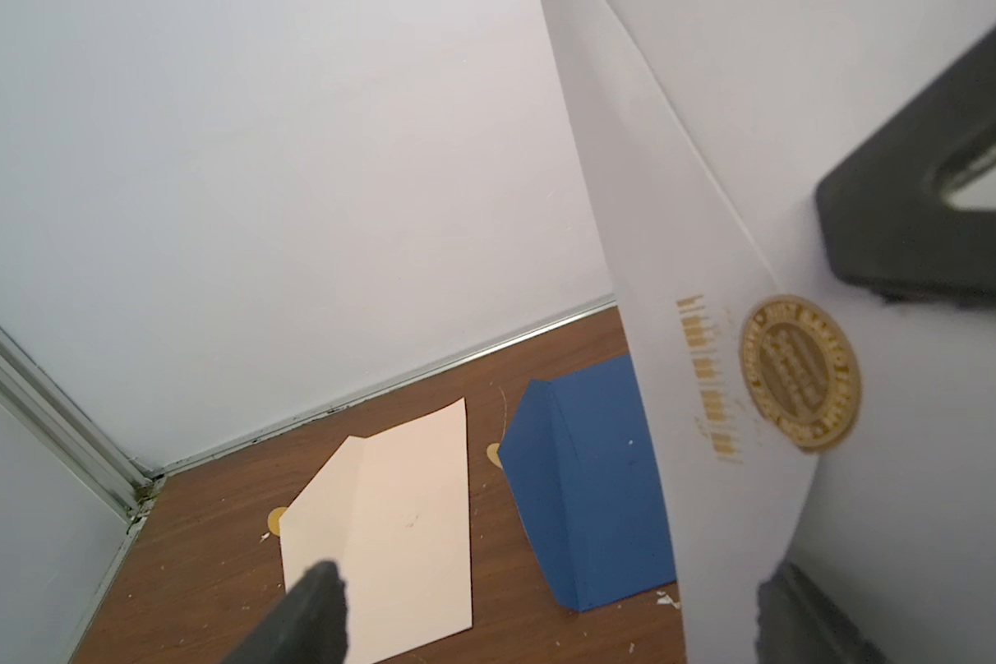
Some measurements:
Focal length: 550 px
<question>Would the gold seal at (x=801, y=366) need a longer hook than the blue envelope at (x=576, y=454) to pull it in to the camera?</question>
<answer>no</answer>
<question>Camera's view: is rightward or leftward the way to push the blue envelope at (x=576, y=454) so it ends up touching the gold seal at (x=801, y=366)?</question>
<answer>rightward</answer>
<question>Would moving the gripper rightward in the image take it from the blue envelope at (x=576, y=454) toward the gold seal at (x=801, y=366)?</question>
<answer>yes</answer>
<question>If this photo were converted to a disparity image with closer points shown lighter, which would be darker, the gold seal at (x=801, y=366) or the blue envelope at (x=576, y=454)?</question>
<answer>the blue envelope</answer>
